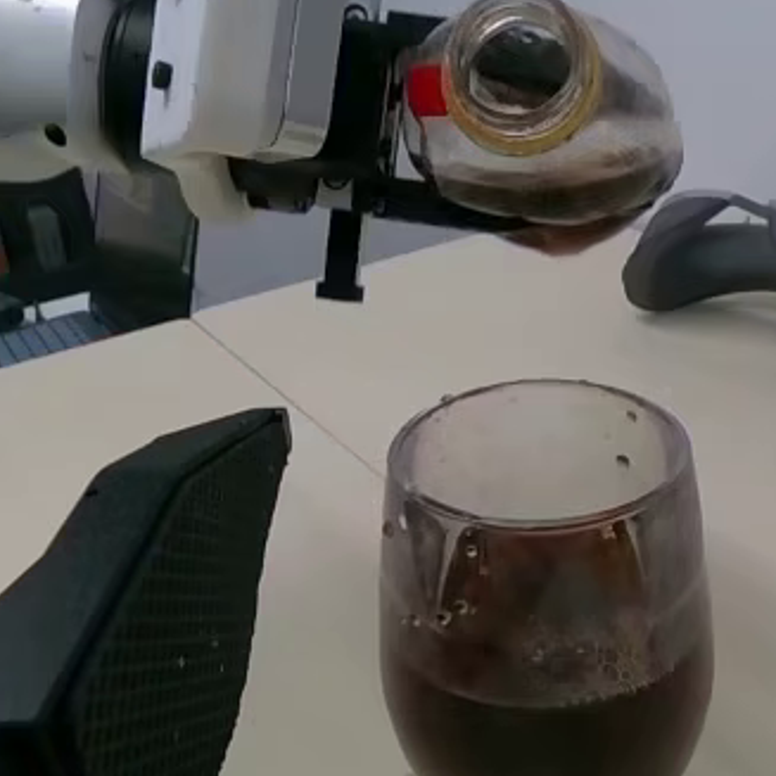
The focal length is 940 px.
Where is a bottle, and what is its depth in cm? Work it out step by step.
Pixel: (539, 117)
Opposite edges: (444, 23), (636, 214)
Apparent span = √((636 - 444)² + (214 - 23)²) = 271 px
Actual span ≈ 6.0 cm
Distance from the camera = focal length × actual span / apparent span = 940 × 6.0 / 271 = 20.8 cm
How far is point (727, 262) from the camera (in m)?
0.630
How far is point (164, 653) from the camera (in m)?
0.069
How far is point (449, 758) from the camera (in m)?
0.196
